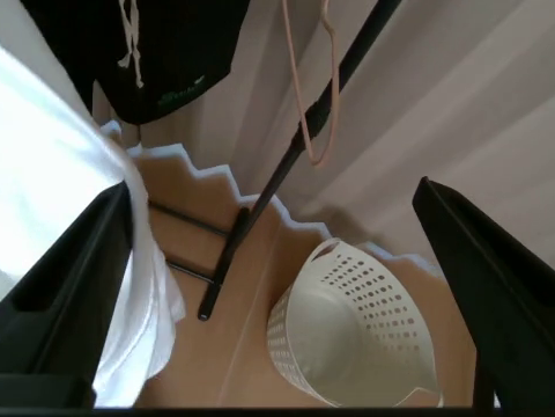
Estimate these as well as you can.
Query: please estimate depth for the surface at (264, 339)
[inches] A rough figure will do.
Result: 48 inches.
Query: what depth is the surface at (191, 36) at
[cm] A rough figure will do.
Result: 56 centimetres.
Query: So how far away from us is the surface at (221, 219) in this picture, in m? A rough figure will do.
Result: 1.32 metres.
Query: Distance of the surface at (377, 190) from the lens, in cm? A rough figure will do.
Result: 111 centimetres.
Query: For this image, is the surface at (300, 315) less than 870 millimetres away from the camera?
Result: No.
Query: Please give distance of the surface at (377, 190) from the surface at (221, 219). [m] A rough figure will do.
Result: 0.54 metres.
